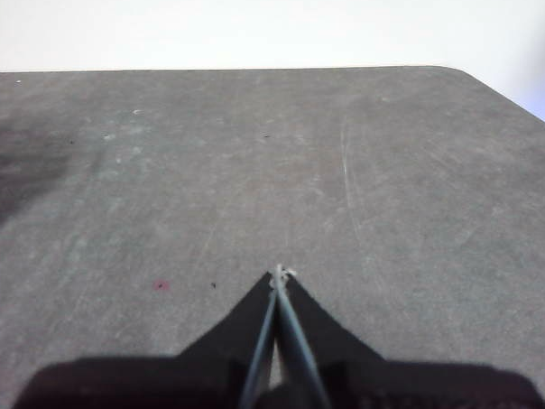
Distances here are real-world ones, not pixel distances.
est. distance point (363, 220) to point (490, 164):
19.1 centimeters
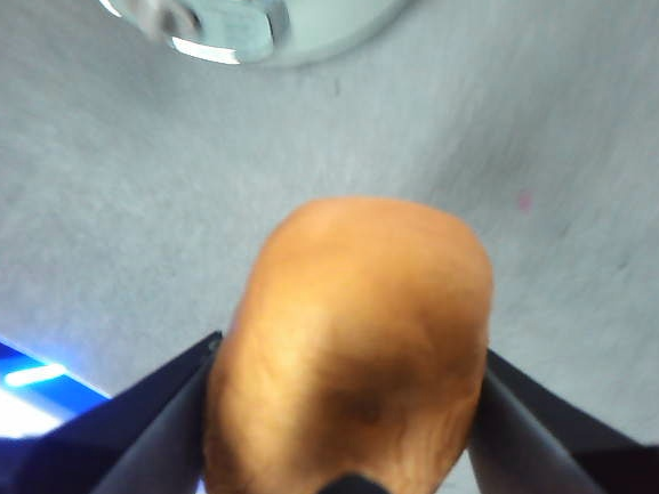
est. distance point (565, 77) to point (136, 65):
31.4 centimeters
